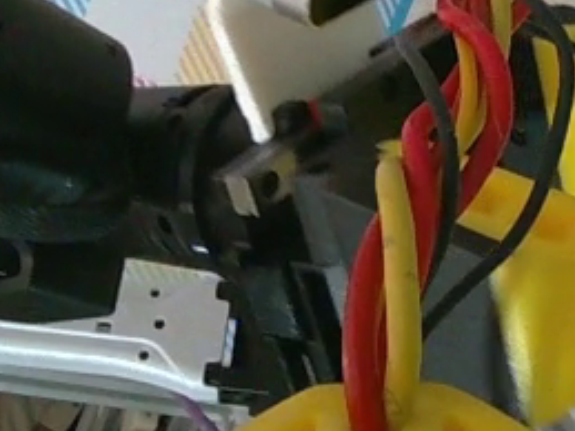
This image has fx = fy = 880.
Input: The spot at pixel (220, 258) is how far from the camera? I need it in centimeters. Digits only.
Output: 23.2
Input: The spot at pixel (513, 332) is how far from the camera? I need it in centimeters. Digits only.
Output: 14.5
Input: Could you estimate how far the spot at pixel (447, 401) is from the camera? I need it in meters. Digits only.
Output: 0.088
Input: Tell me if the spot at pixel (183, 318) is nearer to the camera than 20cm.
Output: No
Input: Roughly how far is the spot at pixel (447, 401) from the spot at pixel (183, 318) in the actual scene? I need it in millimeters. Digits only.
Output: 424
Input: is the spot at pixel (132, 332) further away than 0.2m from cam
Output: Yes
